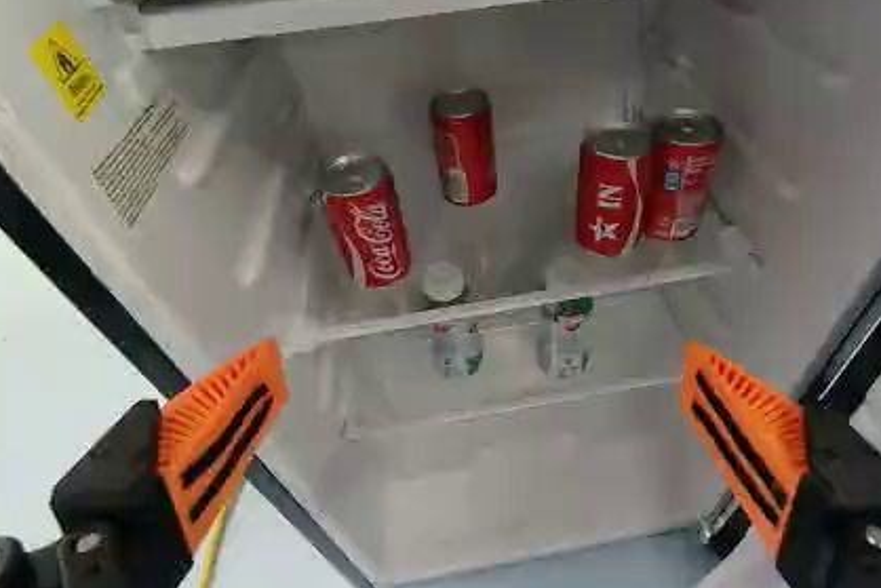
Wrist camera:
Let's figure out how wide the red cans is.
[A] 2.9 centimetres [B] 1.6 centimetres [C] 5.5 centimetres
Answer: [C] 5.5 centimetres
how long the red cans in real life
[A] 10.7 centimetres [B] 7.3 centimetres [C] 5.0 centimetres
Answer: [A] 10.7 centimetres
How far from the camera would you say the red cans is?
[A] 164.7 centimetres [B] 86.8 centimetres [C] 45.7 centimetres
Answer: [C] 45.7 centimetres
